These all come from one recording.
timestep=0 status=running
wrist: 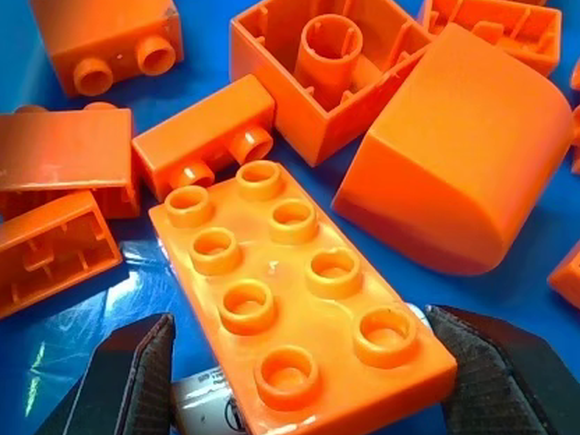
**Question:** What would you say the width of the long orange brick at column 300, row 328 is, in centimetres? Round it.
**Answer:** 3 centimetres

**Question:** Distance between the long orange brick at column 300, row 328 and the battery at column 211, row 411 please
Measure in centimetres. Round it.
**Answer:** 2 centimetres

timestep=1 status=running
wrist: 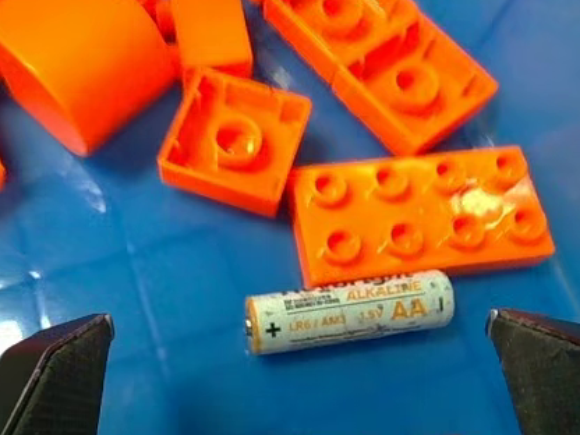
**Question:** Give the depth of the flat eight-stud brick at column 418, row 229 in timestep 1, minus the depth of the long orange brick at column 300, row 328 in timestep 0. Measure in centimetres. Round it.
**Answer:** 4 centimetres

